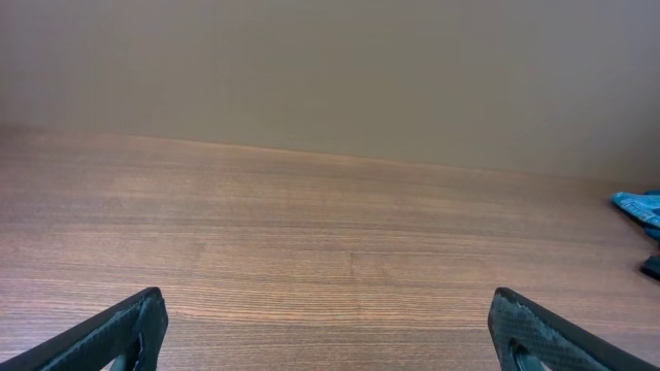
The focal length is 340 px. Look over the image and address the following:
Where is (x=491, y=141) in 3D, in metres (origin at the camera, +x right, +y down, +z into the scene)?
(0.310, -0.086, 0.643)

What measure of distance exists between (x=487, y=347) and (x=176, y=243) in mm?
324

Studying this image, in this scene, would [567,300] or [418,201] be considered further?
[418,201]

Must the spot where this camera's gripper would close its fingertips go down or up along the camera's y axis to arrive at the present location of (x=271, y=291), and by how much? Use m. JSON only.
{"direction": "down", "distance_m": 0.067}

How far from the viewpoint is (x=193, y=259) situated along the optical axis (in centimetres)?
34.3

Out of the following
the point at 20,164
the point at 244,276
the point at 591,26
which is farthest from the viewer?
the point at 591,26

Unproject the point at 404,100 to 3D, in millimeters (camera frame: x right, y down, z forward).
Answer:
(130, -151, 587)

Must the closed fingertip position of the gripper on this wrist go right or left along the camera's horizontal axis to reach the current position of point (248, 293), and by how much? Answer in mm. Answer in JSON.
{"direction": "left", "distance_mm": 77}

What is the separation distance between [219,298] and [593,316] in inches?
15.28

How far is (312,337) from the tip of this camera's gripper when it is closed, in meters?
0.212

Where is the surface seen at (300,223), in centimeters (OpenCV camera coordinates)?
(-3.8, 4.6, 42.5)

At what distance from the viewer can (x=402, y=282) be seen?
35.8cm

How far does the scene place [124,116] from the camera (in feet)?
1.855

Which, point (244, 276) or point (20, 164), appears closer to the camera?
point (244, 276)

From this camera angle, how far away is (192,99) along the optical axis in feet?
1.832

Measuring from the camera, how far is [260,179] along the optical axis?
19.91 inches

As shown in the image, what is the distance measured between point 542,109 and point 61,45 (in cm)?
81.4

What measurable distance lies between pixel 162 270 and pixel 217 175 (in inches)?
7.91

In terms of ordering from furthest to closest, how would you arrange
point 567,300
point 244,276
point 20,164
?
point 20,164
point 567,300
point 244,276

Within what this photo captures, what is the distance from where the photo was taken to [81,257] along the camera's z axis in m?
0.324

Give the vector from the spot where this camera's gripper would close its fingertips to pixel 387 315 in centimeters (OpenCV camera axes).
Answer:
(5.4, 8.9, 22.1)

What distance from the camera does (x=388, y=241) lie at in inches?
16.43

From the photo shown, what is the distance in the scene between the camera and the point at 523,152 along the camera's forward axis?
65.9 centimetres

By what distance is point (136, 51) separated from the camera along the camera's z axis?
1.687 ft

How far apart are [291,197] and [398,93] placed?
0.269 m

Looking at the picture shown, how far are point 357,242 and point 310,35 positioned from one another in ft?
1.087

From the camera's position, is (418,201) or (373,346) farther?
(418,201)
